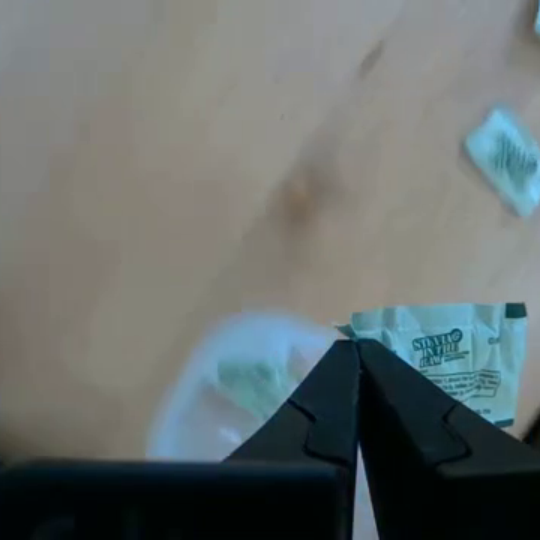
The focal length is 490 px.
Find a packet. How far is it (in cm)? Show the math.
Location: (504, 150)
Edges: (488, 181), (534, 143)
Span in the image = √((534 - 488)² + (181 - 143)²) = 60 px
True span ≈ 3.7 cm
Depth = focal length × true span / span in the image = 490 × 3.7 / 60 = 30.2 cm
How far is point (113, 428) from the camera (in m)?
0.262
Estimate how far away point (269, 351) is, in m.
0.275
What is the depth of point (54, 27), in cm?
22.2
